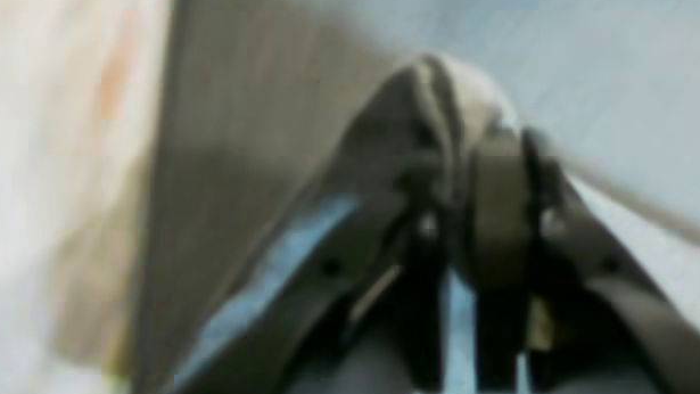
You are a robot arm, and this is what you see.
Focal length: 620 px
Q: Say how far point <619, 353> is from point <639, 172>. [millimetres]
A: 187 millimetres
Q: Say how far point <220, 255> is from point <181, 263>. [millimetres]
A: 13 millimetres
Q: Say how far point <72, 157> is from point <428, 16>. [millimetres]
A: 121 millimetres
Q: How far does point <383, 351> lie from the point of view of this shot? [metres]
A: 0.091 metres
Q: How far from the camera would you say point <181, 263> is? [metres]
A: 0.209 metres
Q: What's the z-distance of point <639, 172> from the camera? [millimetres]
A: 233 millimetres
